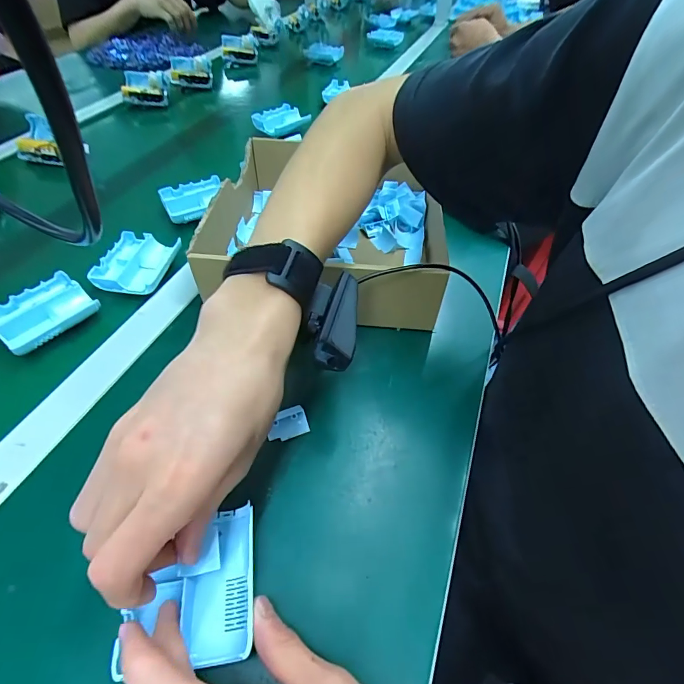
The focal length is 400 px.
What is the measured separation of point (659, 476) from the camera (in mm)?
181

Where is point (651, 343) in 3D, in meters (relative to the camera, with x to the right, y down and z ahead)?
(0.140, 0.001, 0.179)

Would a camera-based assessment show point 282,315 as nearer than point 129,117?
Yes

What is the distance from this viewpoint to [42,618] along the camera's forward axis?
0.23 meters

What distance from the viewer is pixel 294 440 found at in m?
0.31

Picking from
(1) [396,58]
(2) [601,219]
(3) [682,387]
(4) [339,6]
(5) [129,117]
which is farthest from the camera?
(4) [339,6]

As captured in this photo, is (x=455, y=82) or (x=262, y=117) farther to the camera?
(x=262, y=117)

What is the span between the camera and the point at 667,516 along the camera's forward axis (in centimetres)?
18.1

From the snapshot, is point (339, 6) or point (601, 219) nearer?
point (601, 219)

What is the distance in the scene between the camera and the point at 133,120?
0.74 m

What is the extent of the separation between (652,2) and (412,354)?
0.890ft

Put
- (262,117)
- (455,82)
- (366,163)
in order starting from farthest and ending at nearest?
(262,117) → (366,163) → (455,82)

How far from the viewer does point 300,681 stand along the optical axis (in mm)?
189

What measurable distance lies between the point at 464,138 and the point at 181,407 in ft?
0.74

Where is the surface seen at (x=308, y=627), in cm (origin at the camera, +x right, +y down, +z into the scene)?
(-2.0, 17.2, 23.8)

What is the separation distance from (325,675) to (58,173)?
2.340ft

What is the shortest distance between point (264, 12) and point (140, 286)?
0.89 meters

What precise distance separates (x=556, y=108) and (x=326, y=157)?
14.6 cm

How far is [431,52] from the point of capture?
3.357 ft

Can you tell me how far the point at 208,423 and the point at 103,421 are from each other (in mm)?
190

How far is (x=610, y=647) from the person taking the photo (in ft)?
0.71

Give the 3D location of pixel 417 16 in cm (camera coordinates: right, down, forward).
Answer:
(22.5, -97.5, 118.8)

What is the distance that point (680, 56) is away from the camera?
0.538 ft
